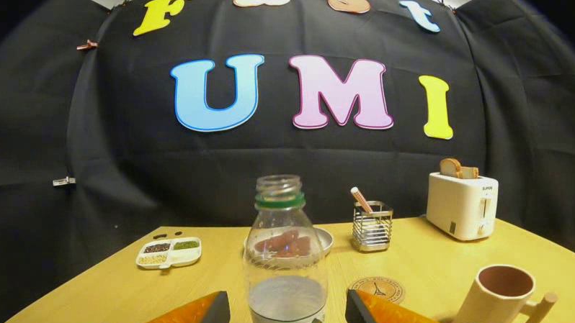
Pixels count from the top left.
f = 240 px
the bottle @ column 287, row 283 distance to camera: 0.119m
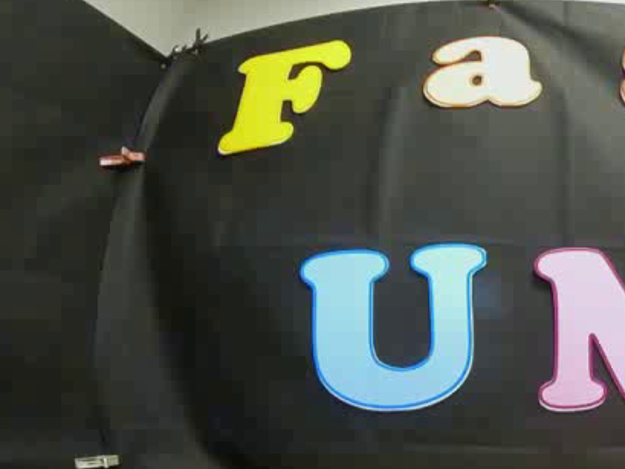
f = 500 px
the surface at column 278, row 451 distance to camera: 0.784m
